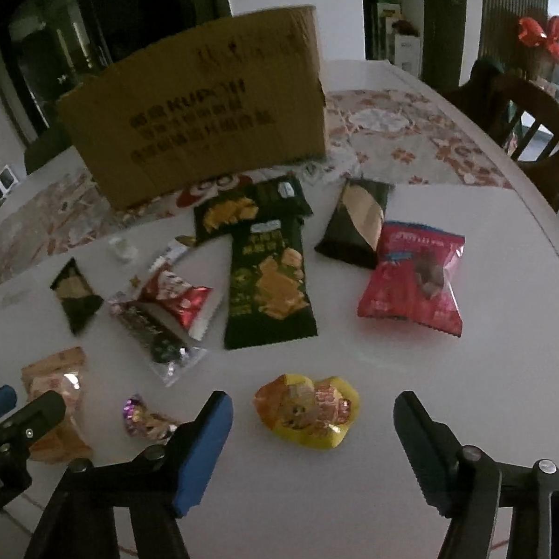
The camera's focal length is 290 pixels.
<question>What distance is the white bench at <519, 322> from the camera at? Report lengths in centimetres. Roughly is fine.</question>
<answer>15 centimetres</answer>
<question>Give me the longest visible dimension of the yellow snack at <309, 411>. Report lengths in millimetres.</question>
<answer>46 millimetres</answer>
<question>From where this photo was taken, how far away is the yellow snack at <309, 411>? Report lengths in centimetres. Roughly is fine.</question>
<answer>12 centimetres</answer>
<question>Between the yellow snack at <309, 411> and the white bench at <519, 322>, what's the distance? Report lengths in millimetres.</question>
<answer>137 millimetres</answer>
